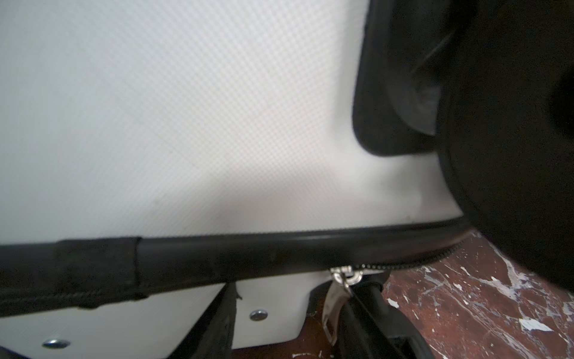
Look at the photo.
Point 111,53 has a depth from the camera of 0.040 meters.
Along the camera's viewing axis, point 465,326 is 0.183 meters out.
The camera is separated from point 383,89 by 0.054 meters.
From the lens, point 368,333 is about 0.063 meters away.
The camera sees point 95,183 at a depth of 0.053 meters.
